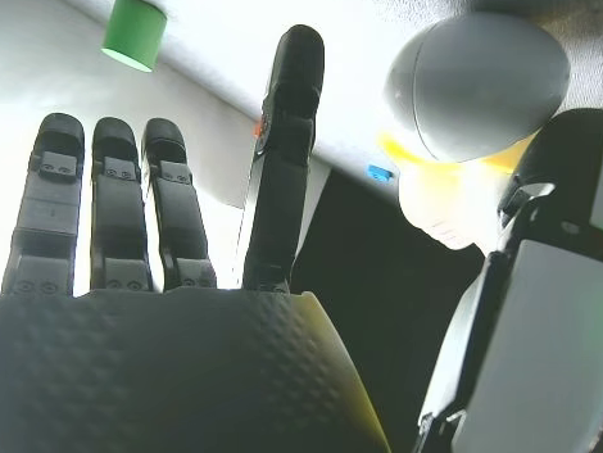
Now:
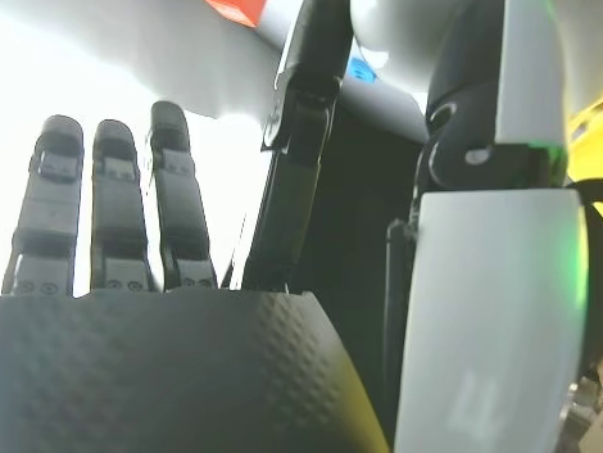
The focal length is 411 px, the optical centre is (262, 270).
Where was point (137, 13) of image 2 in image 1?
[200, 138]
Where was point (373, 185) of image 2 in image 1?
[391, 259]
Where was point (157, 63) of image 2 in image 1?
[211, 172]
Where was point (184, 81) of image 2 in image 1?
[231, 183]
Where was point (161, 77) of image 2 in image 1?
[214, 182]
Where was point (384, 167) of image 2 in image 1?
[400, 243]
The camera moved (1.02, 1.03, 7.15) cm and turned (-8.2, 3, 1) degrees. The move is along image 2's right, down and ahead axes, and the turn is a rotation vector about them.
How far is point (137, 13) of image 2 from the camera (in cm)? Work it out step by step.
Same point in image 1: (200, 138)
Lens distortion: too large to triangulate
Depth ≈ 29.8 cm
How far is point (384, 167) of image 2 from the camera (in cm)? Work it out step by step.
Same point in image 1: (400, 243)
Lens distortion: small
With the camera's turn undone = (400, 243) rotated by (8.2, -3, -1) degrees = (378, 182)
Shift in y = 182 − 167 = 15 px
Pixels from centre = 182 − 270 = -88 px
Depth = (focal length × move down − pixels from centre × move ahead) ÷ shift = (411 × 1.03 − (-88) × 7.15) ÷ 15 = (423.33 − (-629.2)) ÷ 15 = 1052.53 ÷ 15 = 70.2 cm
